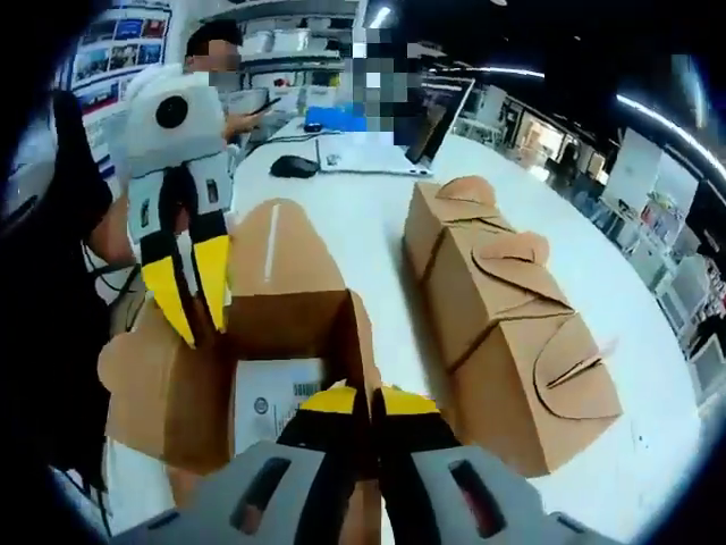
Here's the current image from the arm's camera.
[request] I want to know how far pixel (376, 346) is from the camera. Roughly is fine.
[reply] 0.20 meters from the camera.
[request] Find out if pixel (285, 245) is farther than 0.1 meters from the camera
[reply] yes
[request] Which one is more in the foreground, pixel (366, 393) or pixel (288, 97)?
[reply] Pixel (366, 393) is closer to the camera.
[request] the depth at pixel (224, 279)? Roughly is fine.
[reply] 0.10 meters.
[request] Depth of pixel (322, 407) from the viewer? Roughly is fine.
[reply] That's 0.08 meters.
